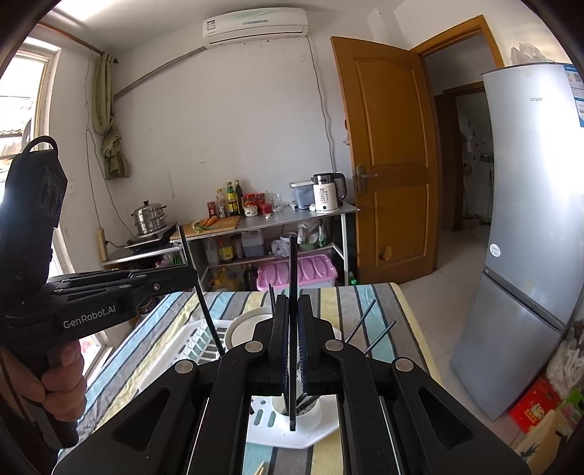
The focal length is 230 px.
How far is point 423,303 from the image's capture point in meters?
1.446

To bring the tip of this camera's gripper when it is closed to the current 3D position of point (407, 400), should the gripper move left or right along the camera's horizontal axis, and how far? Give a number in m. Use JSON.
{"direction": "right", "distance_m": 0.034}

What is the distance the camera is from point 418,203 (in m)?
1.507

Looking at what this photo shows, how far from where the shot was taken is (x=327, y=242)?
174.4 cm

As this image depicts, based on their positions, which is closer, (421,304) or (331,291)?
(331,291)

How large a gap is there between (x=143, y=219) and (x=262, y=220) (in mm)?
857

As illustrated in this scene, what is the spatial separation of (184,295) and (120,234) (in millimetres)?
1351

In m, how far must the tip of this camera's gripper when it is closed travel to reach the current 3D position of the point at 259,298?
0.517

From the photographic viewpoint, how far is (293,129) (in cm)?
156.2

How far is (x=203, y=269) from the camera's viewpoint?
60.85 inches

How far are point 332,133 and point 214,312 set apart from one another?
1576 millimetres

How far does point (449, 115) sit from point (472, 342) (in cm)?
286.0

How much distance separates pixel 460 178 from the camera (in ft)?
7.637

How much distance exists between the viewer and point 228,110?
4.775 ft

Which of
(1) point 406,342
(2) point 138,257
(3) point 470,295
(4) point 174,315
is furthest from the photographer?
(3) point 470,295

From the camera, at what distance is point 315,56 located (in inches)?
53.09

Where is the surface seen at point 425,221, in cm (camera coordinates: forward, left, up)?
(156.8, -108.6, 18.9)

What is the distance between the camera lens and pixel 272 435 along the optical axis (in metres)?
0.245

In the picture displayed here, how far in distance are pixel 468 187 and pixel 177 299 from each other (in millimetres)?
3643

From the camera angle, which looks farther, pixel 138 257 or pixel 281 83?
pixel 281 83

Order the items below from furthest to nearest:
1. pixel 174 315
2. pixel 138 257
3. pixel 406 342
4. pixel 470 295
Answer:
pixel 470 295 > pixel 138 257 > pixel 174 315 > pixel 406 342

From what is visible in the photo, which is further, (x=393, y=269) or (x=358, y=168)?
(x=393, y=269)

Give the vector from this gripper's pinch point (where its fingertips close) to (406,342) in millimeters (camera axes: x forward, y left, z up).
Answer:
(259, -237, -162)

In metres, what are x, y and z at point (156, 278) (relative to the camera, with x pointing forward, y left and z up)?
(0.133, 0.091, -0.022)

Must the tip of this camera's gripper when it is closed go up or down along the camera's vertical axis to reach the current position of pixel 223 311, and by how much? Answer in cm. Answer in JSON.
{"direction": "down", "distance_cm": 14.6}

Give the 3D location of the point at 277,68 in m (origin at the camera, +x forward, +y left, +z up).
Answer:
(1.371, 0.099, 1.399)

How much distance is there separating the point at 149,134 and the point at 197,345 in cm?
175.9
